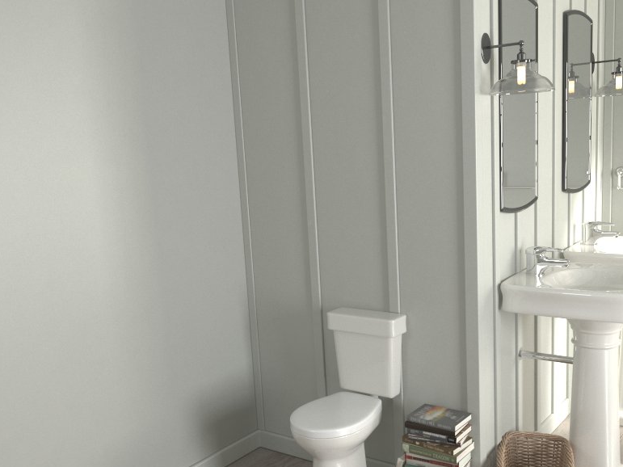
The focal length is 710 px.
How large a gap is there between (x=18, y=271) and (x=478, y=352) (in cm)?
174

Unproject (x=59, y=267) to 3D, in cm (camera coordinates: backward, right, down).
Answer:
(-260, -93, 13)

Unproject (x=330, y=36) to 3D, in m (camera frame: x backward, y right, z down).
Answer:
(-2.99, 0.08, -0.81)

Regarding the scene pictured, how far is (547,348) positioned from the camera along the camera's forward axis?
348cm

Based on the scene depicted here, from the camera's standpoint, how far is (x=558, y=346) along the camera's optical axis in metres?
3.62

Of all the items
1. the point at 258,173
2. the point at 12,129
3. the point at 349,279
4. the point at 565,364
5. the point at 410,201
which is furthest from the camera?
the point at 565,364

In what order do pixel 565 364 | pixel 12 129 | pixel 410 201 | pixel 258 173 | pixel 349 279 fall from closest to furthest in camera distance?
pixel 12 129 < pixel 410 201 < pixel 349 279 < pixel 258 173 < pixel 565 364

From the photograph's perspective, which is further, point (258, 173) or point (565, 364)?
point (565, 364)

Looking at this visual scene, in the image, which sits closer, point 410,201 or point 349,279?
point 410,201

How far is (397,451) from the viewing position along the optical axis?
3067mm

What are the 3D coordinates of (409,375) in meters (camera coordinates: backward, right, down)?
(-2.99, 0.41, 0.60)

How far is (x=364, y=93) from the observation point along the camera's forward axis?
9.61 feet

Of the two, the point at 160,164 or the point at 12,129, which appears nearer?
the point at 12,129

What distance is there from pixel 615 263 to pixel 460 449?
1.26 m

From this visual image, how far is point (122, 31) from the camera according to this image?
2808mm

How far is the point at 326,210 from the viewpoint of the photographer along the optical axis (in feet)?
10.2

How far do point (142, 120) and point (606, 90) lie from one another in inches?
92.3

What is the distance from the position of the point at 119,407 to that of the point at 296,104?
148 centimetres

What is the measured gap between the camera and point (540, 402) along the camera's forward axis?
339cm

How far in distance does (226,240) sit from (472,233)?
1.17 metres

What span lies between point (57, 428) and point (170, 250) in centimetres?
86

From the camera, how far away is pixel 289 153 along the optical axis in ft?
10.5

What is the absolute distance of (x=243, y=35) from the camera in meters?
3.25
